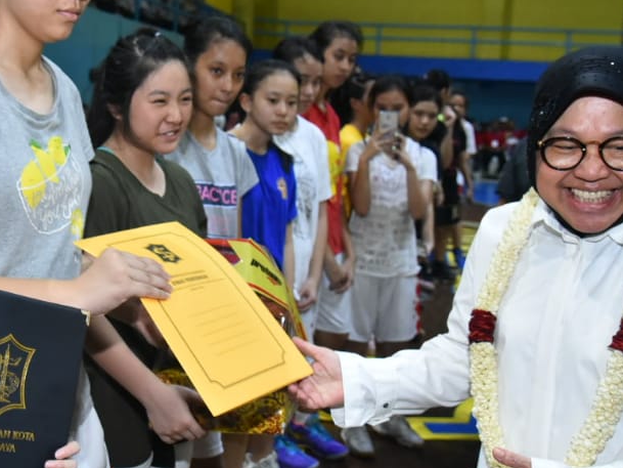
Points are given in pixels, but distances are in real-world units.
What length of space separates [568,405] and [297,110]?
1972 mm

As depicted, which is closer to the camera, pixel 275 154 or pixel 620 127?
pixel 620 127

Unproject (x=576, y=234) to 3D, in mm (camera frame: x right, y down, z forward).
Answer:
(454, -2, 1477)

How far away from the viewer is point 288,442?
360 centimetres

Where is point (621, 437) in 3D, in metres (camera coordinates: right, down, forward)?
(0.50, 0.33, 1.41)

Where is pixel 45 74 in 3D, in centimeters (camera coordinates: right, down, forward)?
(-53, -32, 151)

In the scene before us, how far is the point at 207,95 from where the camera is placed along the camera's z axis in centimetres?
265

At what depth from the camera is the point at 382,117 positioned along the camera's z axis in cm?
390

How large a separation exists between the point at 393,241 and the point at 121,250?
9.00ft

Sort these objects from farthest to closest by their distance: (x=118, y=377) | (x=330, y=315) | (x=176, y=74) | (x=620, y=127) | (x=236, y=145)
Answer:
(x=330, y=315) → (x=236, y=145) → (x=176, y=74) → (x=118, y=377) → (x=620, y=127)

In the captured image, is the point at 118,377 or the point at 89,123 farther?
the point at 89,123

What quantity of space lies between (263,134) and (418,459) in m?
1.72

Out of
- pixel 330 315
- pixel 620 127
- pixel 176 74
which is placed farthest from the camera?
pixel 330 315

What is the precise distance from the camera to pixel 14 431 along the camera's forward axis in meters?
1.09

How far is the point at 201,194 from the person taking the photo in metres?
2.56

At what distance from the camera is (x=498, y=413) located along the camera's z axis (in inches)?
60.1

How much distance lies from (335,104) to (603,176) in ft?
11.3

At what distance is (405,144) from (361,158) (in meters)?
0.40

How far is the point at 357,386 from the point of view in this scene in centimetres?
161

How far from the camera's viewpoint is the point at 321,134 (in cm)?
339

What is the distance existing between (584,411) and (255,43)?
12696 millimetres

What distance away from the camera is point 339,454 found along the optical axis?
12.0 feet

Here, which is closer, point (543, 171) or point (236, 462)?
point (543, 171)
